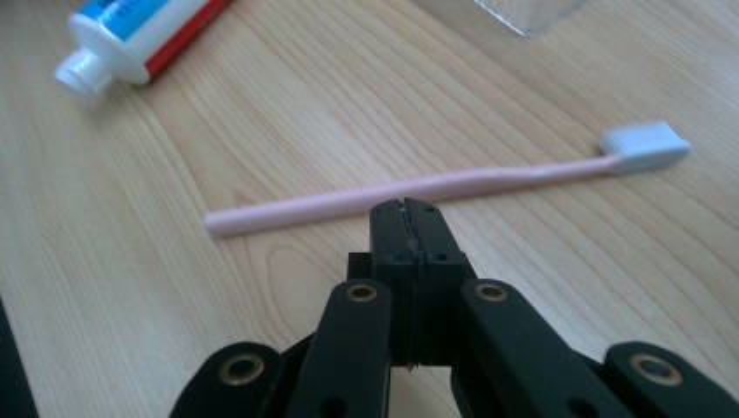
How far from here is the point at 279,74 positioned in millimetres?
188

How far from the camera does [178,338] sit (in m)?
0.14

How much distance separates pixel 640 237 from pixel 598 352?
0.05 metres

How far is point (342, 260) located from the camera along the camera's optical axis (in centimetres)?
14.6

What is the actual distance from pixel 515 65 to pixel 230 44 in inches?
5.70

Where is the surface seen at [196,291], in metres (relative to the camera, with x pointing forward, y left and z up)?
(0.146, 0.067, -0.032)

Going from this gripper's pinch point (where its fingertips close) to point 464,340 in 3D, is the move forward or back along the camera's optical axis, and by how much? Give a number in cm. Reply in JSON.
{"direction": "back", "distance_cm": 4.0}

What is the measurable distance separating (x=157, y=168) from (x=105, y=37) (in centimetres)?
5.9

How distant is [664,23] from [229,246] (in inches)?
8.79

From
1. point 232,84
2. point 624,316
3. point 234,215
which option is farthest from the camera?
point 232,84

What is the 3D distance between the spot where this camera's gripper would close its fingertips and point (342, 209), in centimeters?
4.6

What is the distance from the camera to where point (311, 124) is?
0.569ft

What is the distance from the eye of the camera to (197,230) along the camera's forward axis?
157 mm

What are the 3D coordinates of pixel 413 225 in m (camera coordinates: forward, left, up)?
(0.091, -0.011, -0.004)

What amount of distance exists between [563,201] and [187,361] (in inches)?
6.04

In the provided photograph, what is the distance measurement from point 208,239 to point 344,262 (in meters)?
0.06

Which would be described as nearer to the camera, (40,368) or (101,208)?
(40,368)

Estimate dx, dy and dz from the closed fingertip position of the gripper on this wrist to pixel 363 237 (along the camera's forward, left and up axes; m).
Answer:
(0.037, 0.011, -0.005)

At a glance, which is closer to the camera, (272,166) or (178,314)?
(178,314)

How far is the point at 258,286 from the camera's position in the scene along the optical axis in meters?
0.14

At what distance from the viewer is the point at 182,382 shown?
13.3 cm

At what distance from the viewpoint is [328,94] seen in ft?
0.59

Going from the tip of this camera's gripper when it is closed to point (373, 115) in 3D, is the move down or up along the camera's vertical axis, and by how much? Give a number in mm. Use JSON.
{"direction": "up", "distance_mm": 49}

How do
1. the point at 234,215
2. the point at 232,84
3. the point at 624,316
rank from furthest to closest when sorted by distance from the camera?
the point at 232,84, the point at 234,215, the point at 624,316

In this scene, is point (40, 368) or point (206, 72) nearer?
point (40, 368)

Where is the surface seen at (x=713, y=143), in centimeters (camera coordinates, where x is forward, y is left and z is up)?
(15.1, -13.9, 2.6)

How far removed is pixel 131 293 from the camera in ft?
0.49
